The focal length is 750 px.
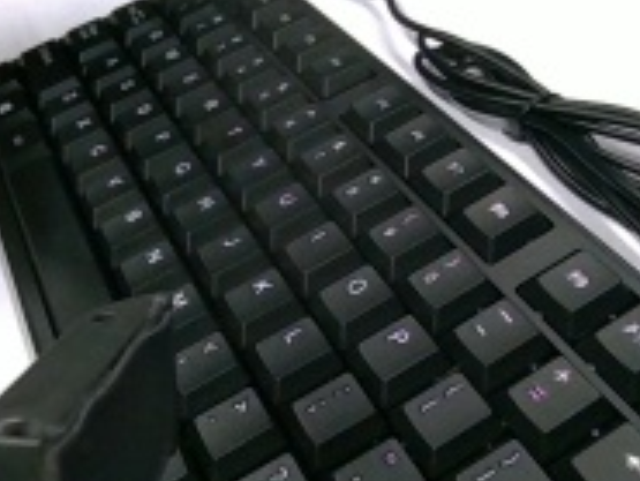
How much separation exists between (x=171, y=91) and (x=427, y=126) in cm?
9.2

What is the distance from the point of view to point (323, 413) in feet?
0.51

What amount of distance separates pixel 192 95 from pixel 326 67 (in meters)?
0.04

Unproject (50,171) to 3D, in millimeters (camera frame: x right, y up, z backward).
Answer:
(-83, 21, -239)

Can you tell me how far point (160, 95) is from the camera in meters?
0.26

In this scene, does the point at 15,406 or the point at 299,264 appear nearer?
the point at 15,406

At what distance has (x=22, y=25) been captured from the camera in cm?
35.1

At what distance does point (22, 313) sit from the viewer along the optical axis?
22.1 cm

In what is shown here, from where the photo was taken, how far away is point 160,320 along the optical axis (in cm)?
9.4

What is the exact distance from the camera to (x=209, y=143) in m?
0.23

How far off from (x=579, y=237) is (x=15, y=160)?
17.7 cm

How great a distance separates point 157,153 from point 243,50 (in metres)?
0.05

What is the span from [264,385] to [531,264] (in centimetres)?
6.7

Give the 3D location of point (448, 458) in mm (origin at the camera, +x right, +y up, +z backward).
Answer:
(25, -42, -143)

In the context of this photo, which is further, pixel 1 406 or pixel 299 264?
pixel 299 264

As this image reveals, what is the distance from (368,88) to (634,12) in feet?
0.35

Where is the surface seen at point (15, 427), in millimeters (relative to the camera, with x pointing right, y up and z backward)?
(-27, -17, -68)

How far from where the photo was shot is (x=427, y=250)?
180 mm

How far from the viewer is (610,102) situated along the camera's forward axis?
0.23 metres

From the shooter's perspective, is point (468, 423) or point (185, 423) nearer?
point (468, 423)

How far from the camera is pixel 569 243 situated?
0.570 feet

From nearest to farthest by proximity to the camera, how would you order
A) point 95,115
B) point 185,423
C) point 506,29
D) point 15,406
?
point 15,406 → point 185,423 → point 95,115 → point 506,29

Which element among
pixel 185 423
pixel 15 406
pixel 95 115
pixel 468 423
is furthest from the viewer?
pixel 95 115
